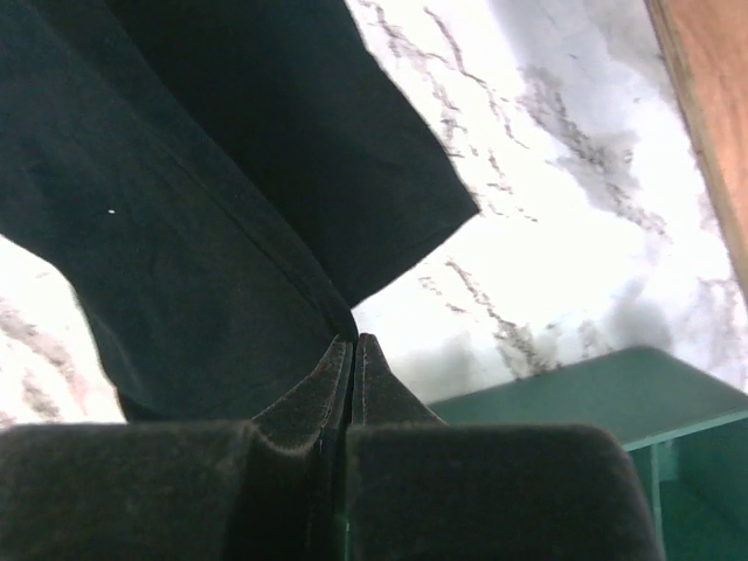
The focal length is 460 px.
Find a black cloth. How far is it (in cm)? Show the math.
Position in the image: (231, 283)
Opposite edges: (50, 262), (363, 46)
Apparent span = √((363 - 50)² + (262 - 46)²) = 380 px
Real span ≈ 18.7 cm
Distance from the camera = focal length × real span / apparent span = 460 × 18.7 / 380 = 22.6 cm
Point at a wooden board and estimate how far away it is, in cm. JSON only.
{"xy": [703, 34], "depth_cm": 21.8}
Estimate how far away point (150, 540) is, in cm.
2.9
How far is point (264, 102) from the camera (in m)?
0.214
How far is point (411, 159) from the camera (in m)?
0.233
